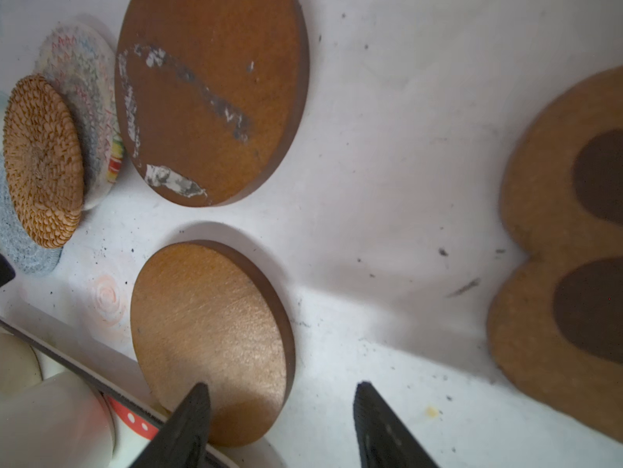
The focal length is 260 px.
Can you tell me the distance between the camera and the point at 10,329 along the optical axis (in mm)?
200

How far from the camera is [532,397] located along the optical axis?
0.305 ft

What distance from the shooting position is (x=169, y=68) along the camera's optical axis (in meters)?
0.122

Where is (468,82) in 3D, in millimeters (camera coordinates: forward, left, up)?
(96, -51, 46)

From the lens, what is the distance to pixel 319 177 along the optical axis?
115 millimetres

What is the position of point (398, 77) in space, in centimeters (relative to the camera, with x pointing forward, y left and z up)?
(10.2, -3.1, 5.3)

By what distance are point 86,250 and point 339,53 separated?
0.678 ft

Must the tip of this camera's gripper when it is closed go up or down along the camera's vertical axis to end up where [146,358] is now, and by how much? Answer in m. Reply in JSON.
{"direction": "down", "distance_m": 0.018}

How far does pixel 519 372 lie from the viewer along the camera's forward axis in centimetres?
9.3

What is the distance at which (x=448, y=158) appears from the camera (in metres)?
0.099

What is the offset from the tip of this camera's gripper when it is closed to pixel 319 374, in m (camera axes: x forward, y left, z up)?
(0.033, -0.015, -0.008)

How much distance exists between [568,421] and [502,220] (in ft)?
0.219

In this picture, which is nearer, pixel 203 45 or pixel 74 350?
pixel 203 45

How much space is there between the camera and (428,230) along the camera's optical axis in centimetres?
10.3

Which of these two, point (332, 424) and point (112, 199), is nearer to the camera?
point (332, 424)

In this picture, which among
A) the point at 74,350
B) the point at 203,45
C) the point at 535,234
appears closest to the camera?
the point at 535,234

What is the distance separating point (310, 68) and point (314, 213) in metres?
0.056

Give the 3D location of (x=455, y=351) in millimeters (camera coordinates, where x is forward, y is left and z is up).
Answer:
(104, -53, -42)

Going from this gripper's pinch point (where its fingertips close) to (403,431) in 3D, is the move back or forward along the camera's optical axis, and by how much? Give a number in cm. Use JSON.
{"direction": "back", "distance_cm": 2.1}

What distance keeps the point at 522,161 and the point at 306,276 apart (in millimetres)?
83

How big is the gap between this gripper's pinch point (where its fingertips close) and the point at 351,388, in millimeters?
42

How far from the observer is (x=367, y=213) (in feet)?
0.360

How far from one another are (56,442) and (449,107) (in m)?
0.277

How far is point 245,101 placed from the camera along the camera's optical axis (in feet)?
0.364

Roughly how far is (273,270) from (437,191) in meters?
0.075

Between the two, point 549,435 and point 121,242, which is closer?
point 549,435

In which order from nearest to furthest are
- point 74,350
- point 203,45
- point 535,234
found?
point 535,234, point 203,45, point 74,350
